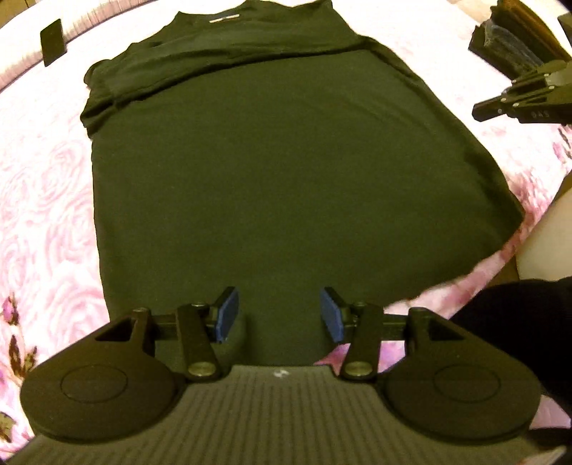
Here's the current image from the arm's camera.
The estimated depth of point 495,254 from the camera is 9 in.
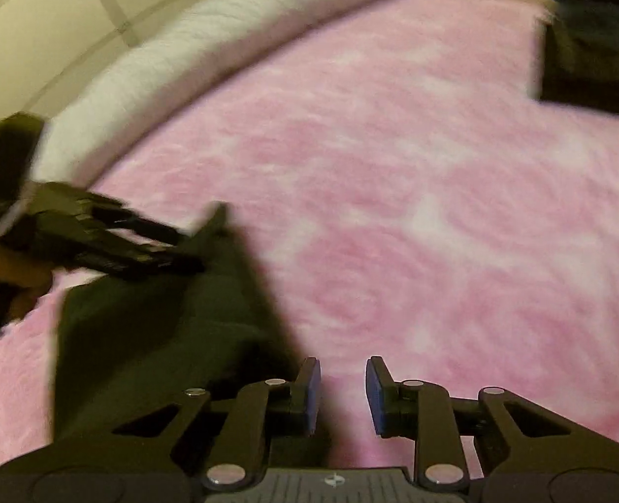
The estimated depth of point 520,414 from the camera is 3 in.
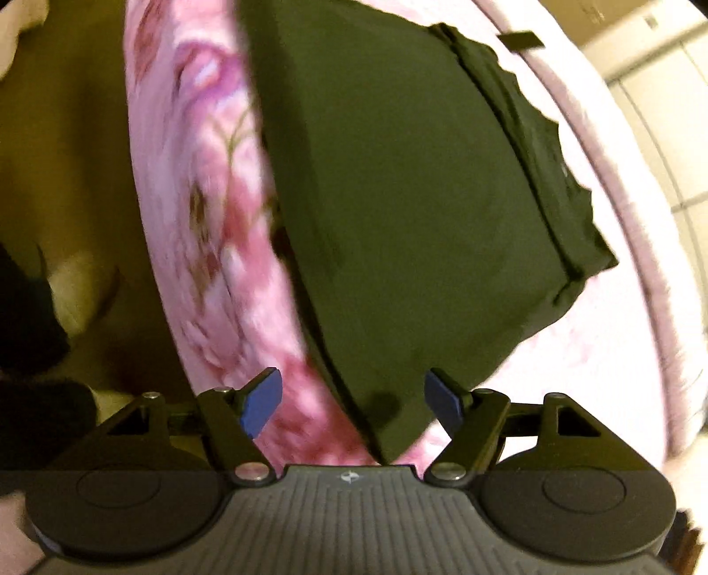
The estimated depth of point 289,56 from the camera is 9 in.
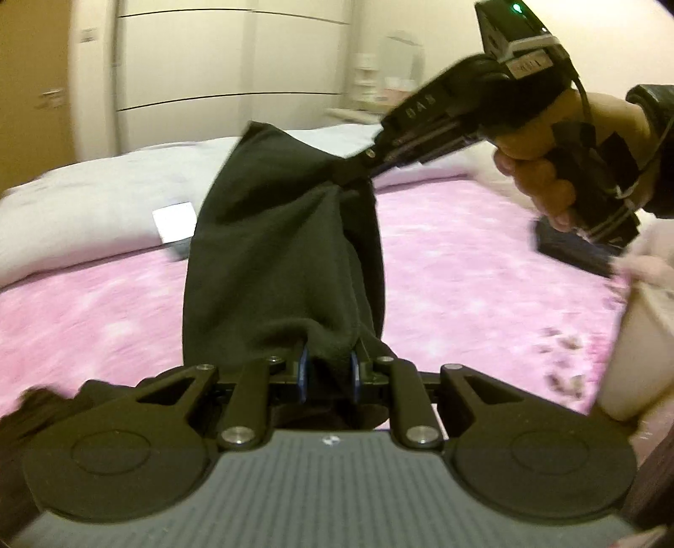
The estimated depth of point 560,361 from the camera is 21 in.
